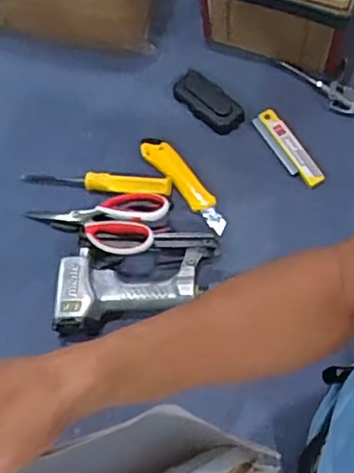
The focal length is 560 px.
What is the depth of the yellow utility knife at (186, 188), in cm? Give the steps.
Edge pixels: (144, 139), (225, 226)
Real span across the view ≈ 16.2 cm
Span in the image = √((225 − 144)² + (226 − 139)²) = 119 px
Distance = focal length × real span ÷ span in the image = 560 × 16.2 ÷ 119 = 76.2 cm
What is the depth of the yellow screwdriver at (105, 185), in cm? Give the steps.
Edge pixels: (22, 175), (172, 188)
Real span across the view ≈ 20.2 cm
Span in the image = √((172 − 22)² + (188 − 175)²) = 151 px
Distance = focal length × real span ÷ span in the image = 560 × 20.2 ÷ 151 = 74.9 cm
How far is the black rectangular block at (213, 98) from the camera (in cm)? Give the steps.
Edge pixels: (180, 76), (237, 128)
Real span across the view ≈ 10.9 cm
Span in the image = √((237 − 180)² + (128 − 76)²) = 77 px
Distance = focal length × real span ÷ span in the image = 560 × 10.9 ÷ 77 = 79.3 cm
